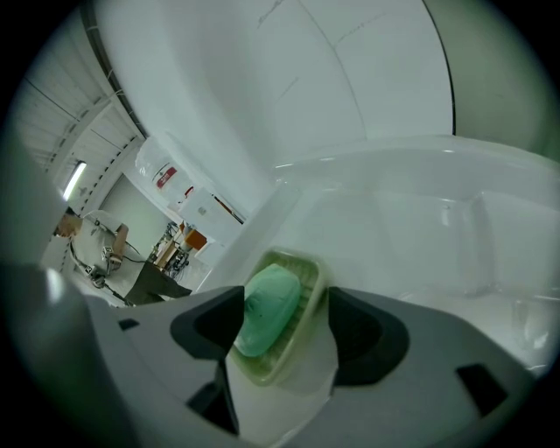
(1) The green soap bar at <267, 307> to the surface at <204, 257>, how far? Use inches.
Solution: 61.3
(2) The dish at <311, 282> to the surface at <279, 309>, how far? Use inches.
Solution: 1.4
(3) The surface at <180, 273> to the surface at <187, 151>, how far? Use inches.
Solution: 104.6
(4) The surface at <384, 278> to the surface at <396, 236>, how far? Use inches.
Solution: 1.6
